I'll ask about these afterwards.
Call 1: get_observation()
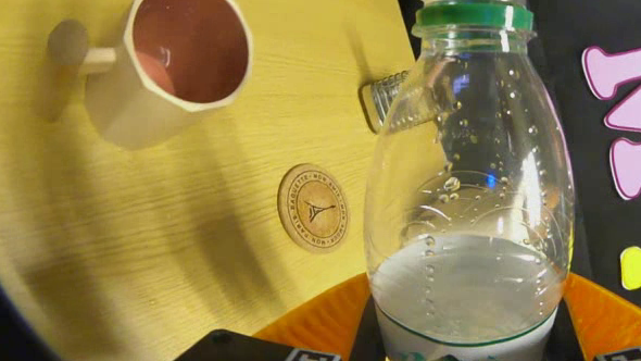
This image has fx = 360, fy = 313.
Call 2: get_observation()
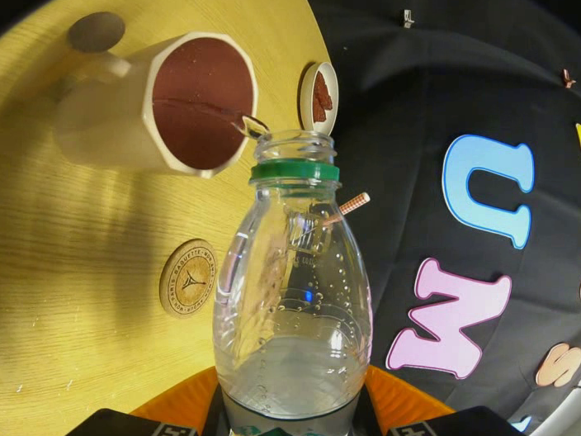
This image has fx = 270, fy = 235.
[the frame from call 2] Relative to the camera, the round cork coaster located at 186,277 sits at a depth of 26.7 centimetres.
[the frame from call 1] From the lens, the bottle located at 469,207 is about 8.2 centimetres away.
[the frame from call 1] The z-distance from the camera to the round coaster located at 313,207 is 35.1 centimetres.
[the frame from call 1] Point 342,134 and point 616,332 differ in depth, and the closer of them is point 616,332.
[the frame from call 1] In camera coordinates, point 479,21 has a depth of 7.4 centimetres.
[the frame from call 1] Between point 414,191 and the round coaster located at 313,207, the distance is 26.5 centimetres.
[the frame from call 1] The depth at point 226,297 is 26.0 centimetres.
